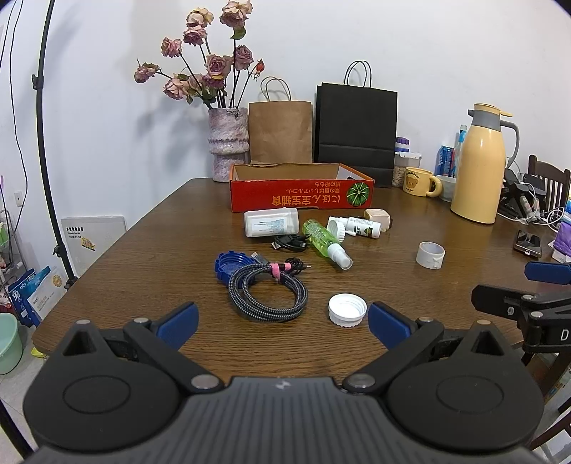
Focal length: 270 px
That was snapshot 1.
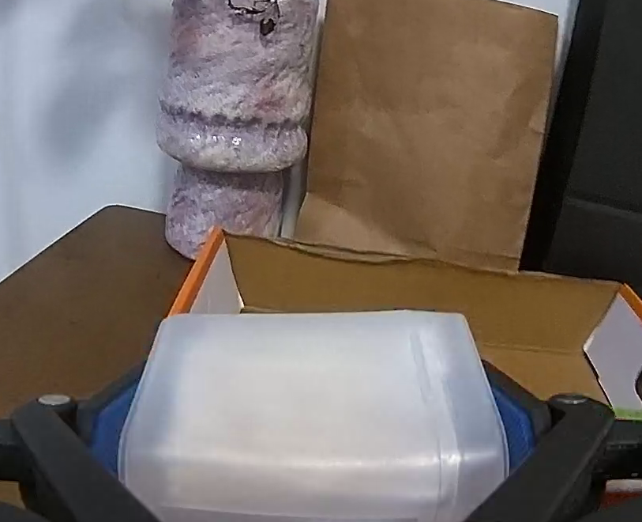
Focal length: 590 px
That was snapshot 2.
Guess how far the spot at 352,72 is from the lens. 49.7 centimetres
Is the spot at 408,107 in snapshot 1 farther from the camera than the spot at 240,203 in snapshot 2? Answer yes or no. yes
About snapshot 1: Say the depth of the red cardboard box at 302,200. 58.3 centimetres
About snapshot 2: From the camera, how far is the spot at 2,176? 67.3 centimetres
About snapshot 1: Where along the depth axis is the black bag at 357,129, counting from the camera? 76.5 centimetres
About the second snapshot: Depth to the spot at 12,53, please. 60.3 centimetres
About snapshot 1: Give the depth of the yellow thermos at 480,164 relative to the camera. 51.8 centimetres
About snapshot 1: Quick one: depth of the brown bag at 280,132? 81.5 centimetres
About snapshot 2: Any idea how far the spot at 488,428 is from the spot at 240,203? 42.4 centimetres
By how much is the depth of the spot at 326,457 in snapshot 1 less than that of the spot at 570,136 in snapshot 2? 41.0 centimetres
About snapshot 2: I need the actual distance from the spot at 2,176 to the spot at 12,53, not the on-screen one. 16.0 centimetres
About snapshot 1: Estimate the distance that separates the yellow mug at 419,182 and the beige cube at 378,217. 38.7 centimetres
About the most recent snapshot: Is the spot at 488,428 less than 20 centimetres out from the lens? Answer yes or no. yes
